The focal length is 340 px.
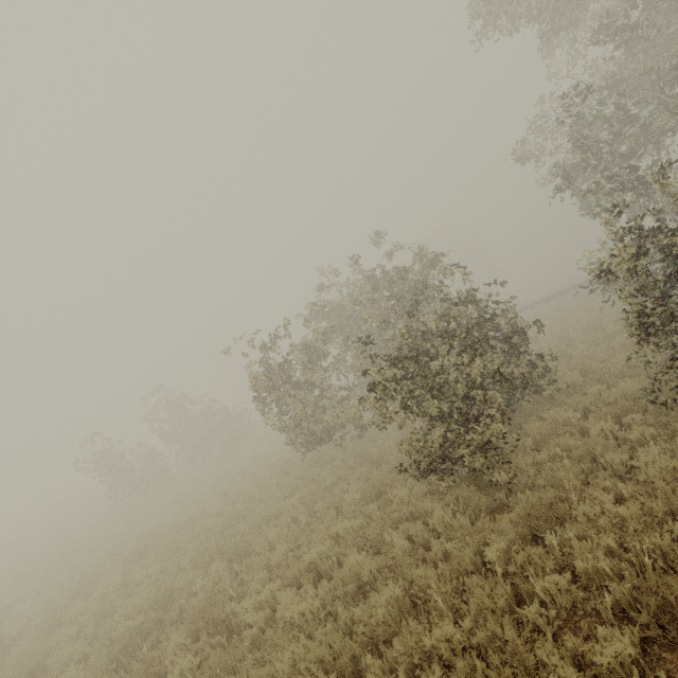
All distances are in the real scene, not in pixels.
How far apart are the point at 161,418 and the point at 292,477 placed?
19.4 m

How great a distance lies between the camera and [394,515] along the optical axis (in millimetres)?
7629

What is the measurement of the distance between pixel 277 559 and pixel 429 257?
33.1 feet

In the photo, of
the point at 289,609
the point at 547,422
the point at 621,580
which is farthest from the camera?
the point at 547,422

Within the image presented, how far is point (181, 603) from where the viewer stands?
7.94 m

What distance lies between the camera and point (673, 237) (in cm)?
512

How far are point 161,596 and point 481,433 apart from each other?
8.41m

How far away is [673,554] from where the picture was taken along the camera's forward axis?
4.07 meters

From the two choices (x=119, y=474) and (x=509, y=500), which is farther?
(x=119, y=474)

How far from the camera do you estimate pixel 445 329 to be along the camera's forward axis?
7.63 m

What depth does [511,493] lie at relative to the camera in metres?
7.02

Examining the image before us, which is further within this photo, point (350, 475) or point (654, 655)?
point (350, 475)

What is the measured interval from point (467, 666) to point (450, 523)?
2.64m

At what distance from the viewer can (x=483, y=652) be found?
401 centimetres

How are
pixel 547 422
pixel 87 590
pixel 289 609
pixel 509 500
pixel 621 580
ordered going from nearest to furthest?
1. pixel 621 580
2. pixel 289 609
3. pixel 509 500
4. pixel 547 422
5. pixel 87 590

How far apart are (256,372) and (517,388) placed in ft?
27.1

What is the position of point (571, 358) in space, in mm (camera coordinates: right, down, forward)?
(8799, 742, 12828)

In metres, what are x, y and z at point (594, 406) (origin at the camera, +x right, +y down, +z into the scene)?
(6.47, 1.70, 8.57)

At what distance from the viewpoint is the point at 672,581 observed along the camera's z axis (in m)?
3.35

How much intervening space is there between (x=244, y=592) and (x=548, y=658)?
6.06 metres

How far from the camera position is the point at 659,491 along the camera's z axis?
4.78m

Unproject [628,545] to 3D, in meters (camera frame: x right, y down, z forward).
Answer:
(3.65, 2.60, 4.27)

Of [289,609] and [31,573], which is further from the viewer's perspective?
[31,573]
